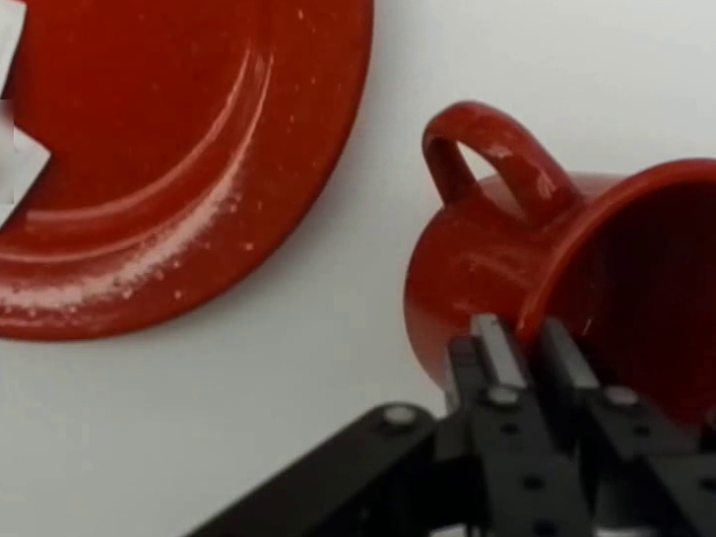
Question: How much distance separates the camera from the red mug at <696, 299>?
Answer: 21.3 centimeters.

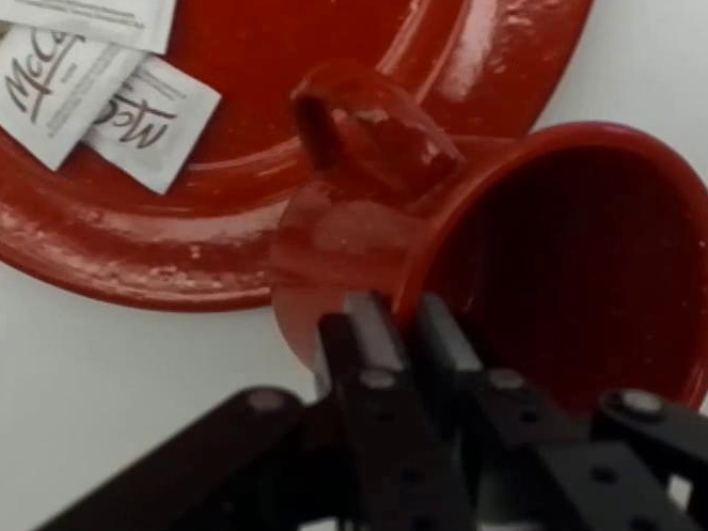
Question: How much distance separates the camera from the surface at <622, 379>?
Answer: 21.4 centimeters.

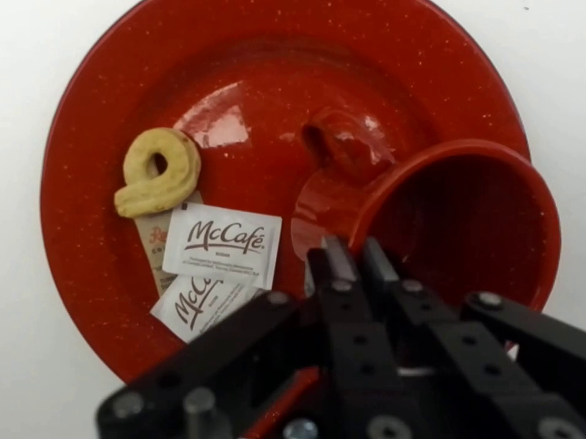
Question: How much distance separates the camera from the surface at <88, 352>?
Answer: 27.7 centimeters.

